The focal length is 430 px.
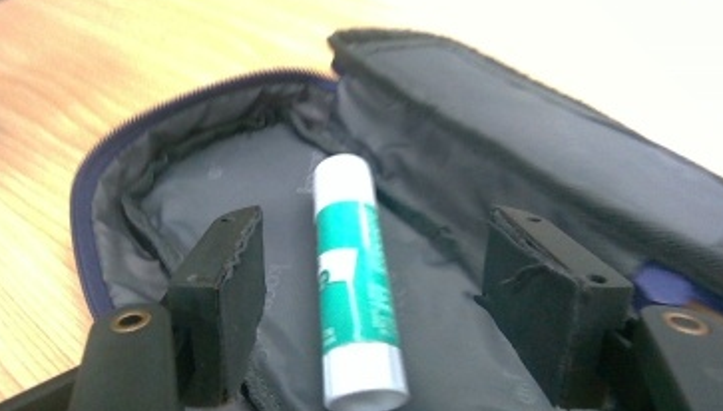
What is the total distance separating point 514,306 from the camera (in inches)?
3.44

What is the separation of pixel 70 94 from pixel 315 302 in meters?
0.23

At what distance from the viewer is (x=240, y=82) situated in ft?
0.67

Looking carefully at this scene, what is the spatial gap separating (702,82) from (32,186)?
15.01 inches

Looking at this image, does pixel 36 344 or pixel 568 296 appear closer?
pixel 568 296

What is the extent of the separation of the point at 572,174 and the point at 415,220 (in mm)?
63

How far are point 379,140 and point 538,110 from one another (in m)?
0.08

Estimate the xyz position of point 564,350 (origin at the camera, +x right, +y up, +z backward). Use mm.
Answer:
(34, -24, -73)

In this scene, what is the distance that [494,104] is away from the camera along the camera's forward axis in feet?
0.66

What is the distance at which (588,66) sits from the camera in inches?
11.02

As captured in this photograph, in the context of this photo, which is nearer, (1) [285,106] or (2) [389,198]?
(2) [389,198]

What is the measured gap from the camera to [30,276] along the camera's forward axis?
17.9cm

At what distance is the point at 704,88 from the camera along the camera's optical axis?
26.4 cm

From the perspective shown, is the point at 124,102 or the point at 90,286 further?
the point at 124,102

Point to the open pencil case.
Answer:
(554,184)

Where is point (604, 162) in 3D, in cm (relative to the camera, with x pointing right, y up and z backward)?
(9.3, 1.6, -17.2)

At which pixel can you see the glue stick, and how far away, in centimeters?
(361, 296), 14.0 centimeters

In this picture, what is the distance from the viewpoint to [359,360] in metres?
0.13

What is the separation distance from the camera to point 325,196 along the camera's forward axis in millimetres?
171
